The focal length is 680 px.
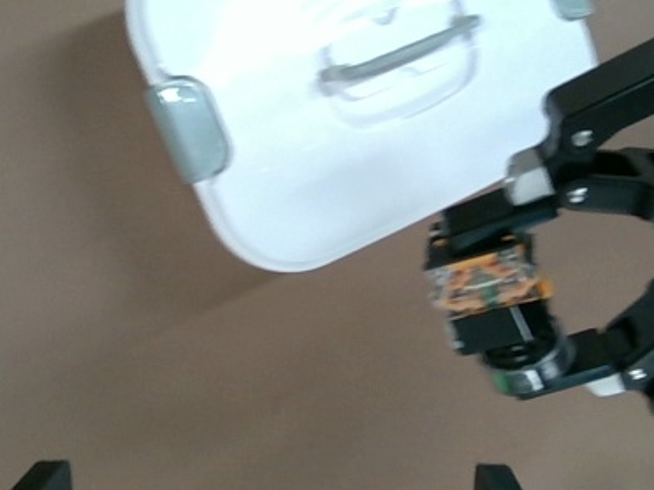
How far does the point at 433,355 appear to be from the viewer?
67.3 centimetres

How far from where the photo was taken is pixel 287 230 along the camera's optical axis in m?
0.453

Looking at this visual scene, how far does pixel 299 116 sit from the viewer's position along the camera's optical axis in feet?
1.475

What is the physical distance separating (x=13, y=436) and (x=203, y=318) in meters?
0.179

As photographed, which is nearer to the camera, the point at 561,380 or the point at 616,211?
the point at 616,211

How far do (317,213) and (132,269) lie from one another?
0.194 metres

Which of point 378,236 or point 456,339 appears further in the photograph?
point 378,236

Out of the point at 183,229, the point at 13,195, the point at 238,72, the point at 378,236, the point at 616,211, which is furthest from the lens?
the point at 183,229

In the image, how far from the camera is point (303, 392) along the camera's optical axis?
62.9 centimetres

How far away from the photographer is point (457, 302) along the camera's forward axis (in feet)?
0.770

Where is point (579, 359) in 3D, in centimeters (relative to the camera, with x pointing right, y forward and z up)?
(9.2, 24.9, -4.2)

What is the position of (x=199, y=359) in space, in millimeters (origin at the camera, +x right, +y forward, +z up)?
(-111, 593, -100)

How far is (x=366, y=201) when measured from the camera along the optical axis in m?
0.473

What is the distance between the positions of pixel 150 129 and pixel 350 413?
0.319 metres

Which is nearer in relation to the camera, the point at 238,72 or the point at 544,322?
the point at 544,322

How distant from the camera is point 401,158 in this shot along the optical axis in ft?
1.575

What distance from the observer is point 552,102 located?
0.674 ft

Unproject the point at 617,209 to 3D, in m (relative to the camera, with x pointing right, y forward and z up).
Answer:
(0.090, 0.211, 0.011)

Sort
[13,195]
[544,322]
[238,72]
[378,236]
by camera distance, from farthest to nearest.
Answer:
[13,195] → [378,236] → [238,72] → [544,322]

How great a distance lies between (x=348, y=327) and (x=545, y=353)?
404 millimetres

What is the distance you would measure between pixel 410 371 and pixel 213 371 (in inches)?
7.63

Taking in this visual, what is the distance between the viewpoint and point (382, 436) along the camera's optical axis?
661 mm

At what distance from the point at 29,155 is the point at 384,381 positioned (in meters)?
0.375
